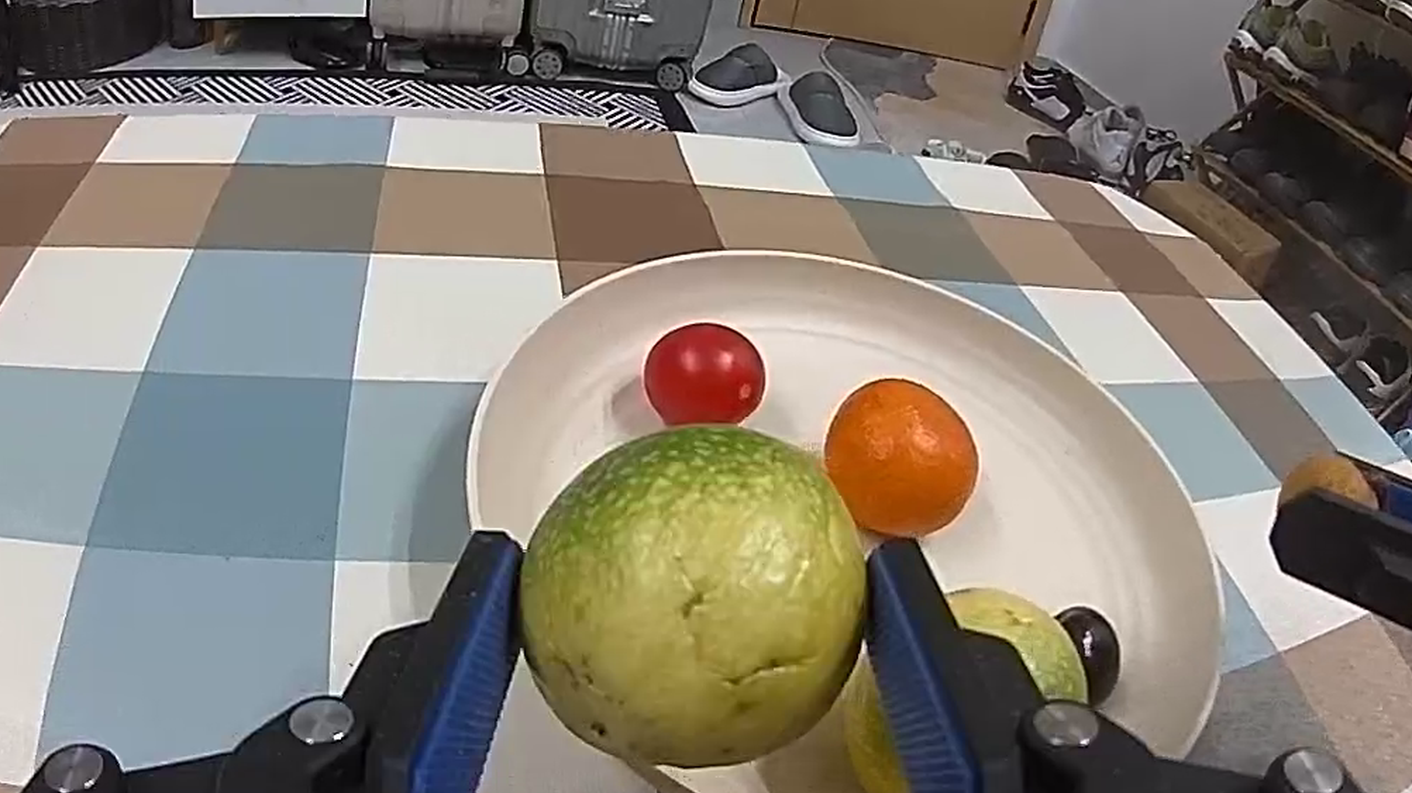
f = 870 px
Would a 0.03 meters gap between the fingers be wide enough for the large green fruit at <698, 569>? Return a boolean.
False
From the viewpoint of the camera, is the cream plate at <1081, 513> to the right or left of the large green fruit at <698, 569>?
right
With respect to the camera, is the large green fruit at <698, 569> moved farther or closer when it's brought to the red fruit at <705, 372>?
farther
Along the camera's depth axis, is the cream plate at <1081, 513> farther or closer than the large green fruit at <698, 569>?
farther
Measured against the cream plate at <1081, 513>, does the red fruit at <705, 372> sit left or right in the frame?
left
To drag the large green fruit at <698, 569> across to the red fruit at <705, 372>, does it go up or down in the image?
up
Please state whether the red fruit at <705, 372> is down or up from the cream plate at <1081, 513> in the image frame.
up
